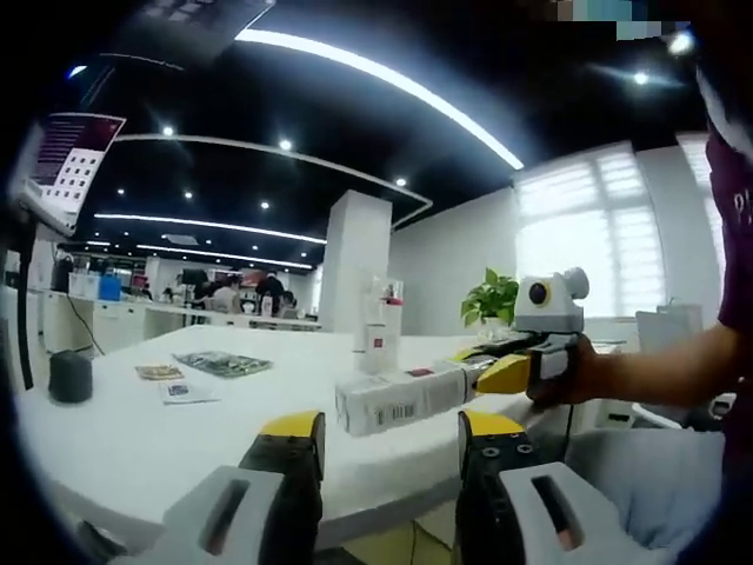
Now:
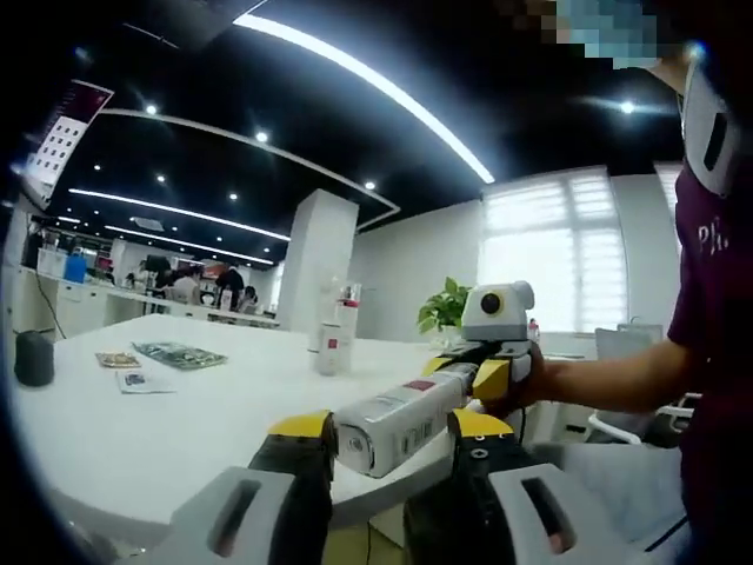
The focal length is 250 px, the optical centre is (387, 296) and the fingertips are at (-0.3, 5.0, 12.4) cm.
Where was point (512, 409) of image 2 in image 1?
[553, 406]
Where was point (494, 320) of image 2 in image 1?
[543, 311]
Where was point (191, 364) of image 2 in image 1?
[235, 371]
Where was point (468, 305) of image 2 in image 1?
[519, 296]
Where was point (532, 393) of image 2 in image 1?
[582, 391]
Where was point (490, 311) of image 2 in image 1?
[537, 301]
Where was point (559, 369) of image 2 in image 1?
[611, 362]
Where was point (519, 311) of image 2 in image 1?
[566, 300]
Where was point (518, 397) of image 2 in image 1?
[562, 395]
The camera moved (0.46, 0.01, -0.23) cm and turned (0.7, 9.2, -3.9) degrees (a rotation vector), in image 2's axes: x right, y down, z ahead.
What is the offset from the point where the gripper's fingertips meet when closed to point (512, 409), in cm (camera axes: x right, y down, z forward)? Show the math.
Match in image 1: (553, 406)
Lens distortion: too large to triangulate
Depth ≈ 23.8 cm
Right of the camera ≈ 14.3 cm
Down from the camera ≈ 12.8 cm
From the fingertips = (right, down, depth) - fingertips = (14.3, 12.8, 23.8) - (-0.3, 5.0, 12.4) = (14.6, 7.8, 11.4) cm
Would closing now pinch that exact spot? no
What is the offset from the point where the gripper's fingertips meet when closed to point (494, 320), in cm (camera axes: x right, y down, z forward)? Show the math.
Match in image 1: (543, 311)
Lens distortion: too large to triangulate
Depth ≈ 24.6 cm
Right of the camera ≈ 11.4 cm
Down from the camera ≈ 2.5 cm
From the fingertips = (right, down, depth) - fingertips = (11.4, 2.5, 24.6) - (-0.3, 5.0, 12.4) = (11.7, -2.5, 12.2) cm
Would closing now pinch that exact spot? no
